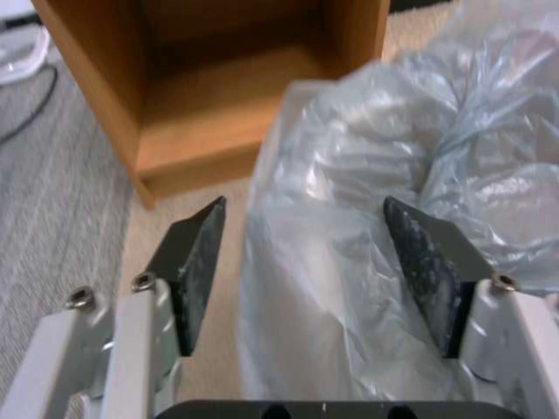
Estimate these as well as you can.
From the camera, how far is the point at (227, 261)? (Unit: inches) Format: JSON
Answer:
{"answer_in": 16.8}
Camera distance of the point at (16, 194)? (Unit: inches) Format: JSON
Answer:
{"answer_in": 21.2}
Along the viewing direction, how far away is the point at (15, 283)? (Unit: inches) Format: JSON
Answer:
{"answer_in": 17.5}
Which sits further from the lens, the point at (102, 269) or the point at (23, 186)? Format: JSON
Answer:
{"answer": "point at (23, 186)"}
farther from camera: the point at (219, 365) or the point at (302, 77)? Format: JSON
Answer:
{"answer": "point at (302, 77)"}
